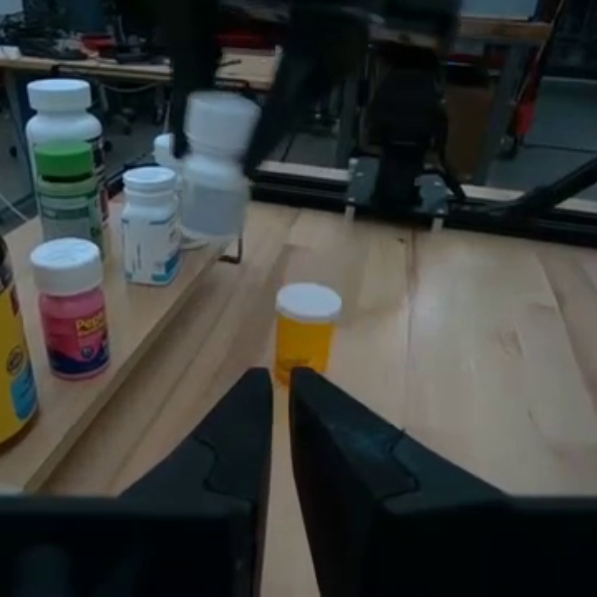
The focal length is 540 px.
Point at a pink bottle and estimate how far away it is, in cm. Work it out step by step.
Pixel: (72, 310)
Edges: (62, 237), (82, 377)
Apparent span = √((82 − 62)² + (377 − 237)²) = 141 px
True span ≈ 8.4 cm
Depth = focal length × true span / apparent span = 540 × 8.4 / 141 = 32.2 cm
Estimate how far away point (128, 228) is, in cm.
40.7
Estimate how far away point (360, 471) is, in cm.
6.6
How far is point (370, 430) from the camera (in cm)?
7.7
